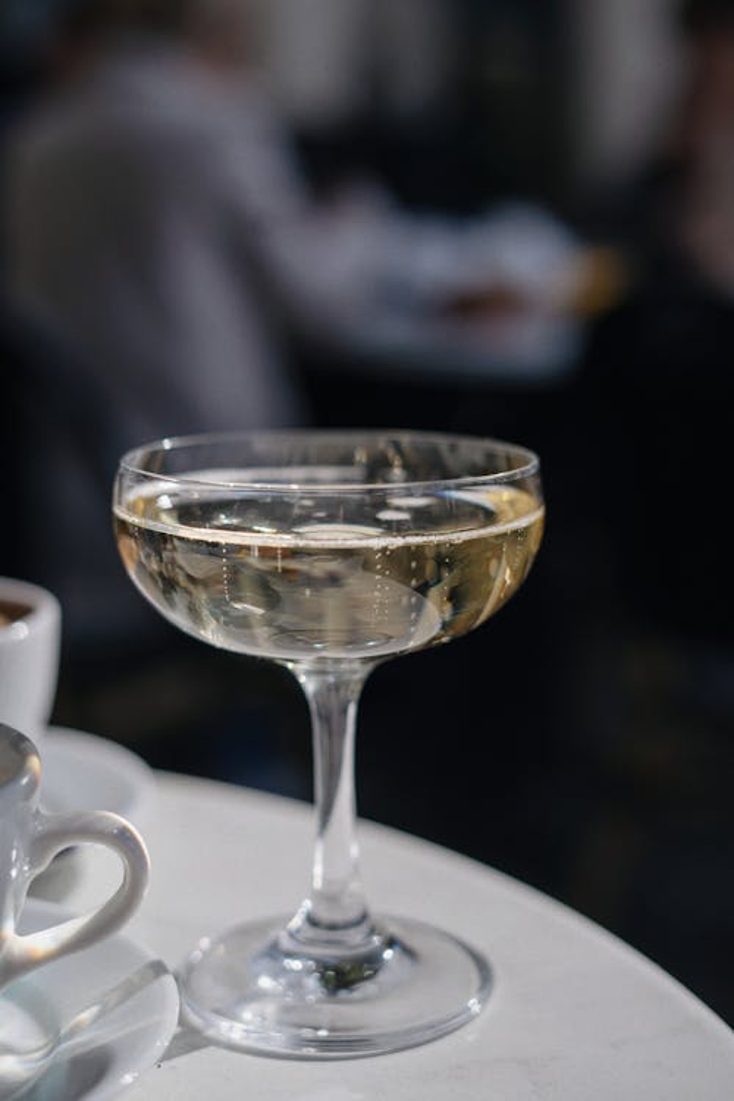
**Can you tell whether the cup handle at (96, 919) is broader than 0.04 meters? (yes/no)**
no

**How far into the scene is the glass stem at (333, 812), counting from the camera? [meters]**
0.512 meters

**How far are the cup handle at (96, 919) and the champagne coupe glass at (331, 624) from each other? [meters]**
0.079 meters

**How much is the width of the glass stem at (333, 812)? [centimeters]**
0.9 centimeters

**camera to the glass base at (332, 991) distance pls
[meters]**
0.498 meters

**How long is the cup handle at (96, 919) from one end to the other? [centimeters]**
4.0 centimeters

